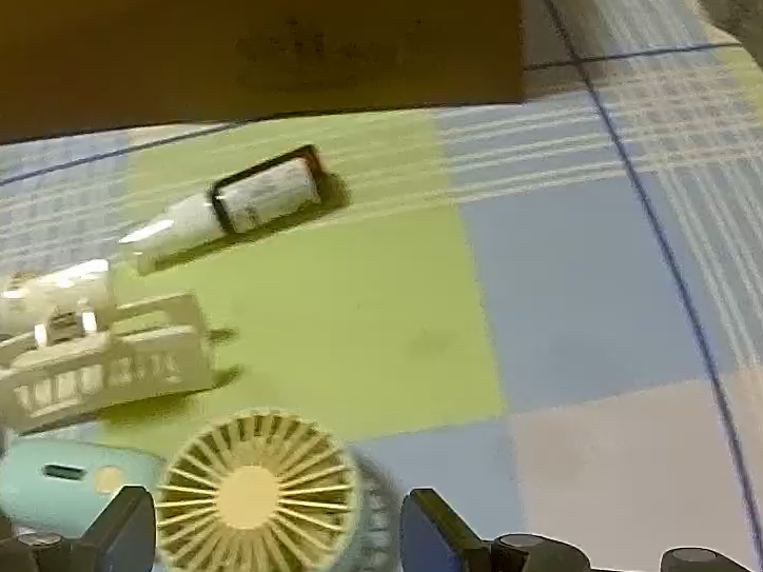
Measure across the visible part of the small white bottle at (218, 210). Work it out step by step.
Real span ≈ 9.0 cm
Opposite edges: (121, 245), (325, 172)
Span in the image = √((325 - 121)² + (245 - 172)²) = 217 px
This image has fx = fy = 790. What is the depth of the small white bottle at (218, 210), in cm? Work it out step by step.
Distance = focal length × real span / span in the image = 790 × 9.0 / 217 = 32.8 cm
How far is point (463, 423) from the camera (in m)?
0.260
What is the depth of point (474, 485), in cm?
24.6
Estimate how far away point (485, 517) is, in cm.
23.9
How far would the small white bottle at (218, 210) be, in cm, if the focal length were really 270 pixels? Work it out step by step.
Distance = focal length × real span / span in the image = 270 × 9.0 / 217 = 11.2 cm
